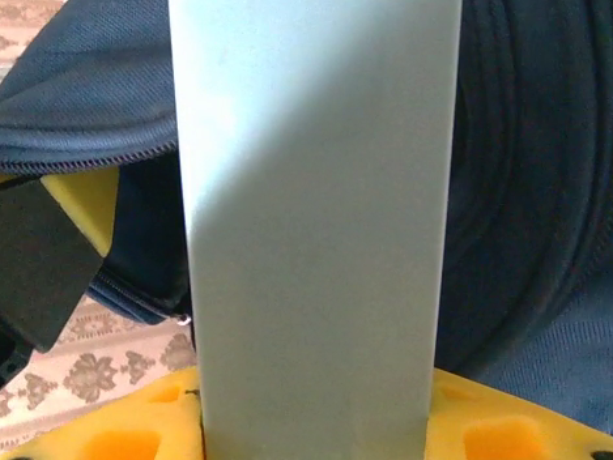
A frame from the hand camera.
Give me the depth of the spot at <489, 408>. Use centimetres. Maybe 7.5 cm.
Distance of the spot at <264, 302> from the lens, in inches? Close to 2.7 in.
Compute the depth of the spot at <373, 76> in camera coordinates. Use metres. Somewhere near 0.063 m.
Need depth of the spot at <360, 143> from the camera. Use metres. The camera is 0.065 m from the spot at <360, 143>.
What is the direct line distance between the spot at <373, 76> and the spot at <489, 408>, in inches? That's roughly 2.0 in.
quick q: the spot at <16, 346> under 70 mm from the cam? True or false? False
